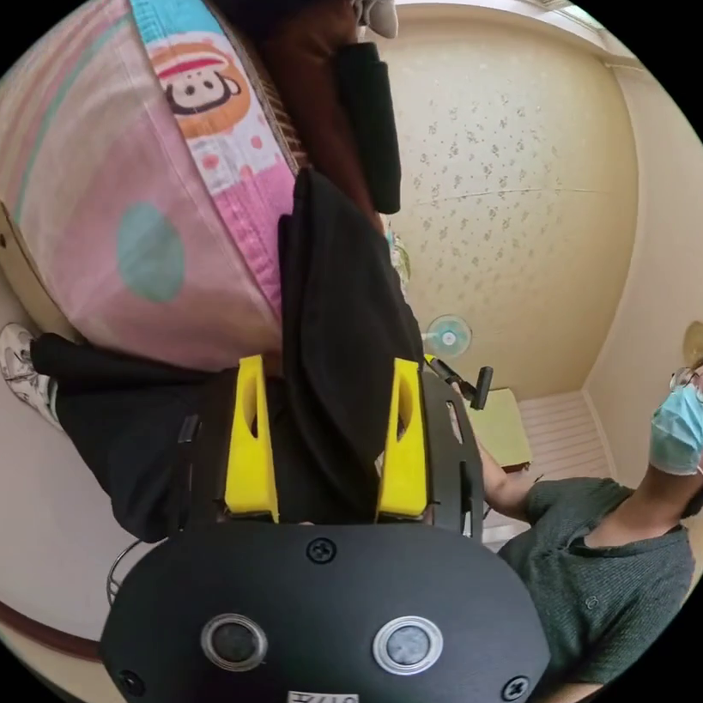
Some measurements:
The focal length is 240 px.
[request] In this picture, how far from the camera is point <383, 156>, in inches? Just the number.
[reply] 8
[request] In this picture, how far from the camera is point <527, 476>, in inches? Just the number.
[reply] 85
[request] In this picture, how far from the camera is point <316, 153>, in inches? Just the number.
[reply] 8
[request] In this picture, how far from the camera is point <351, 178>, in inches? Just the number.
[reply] 9
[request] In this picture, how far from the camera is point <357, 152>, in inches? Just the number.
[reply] 8
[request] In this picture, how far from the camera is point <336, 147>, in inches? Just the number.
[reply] 8
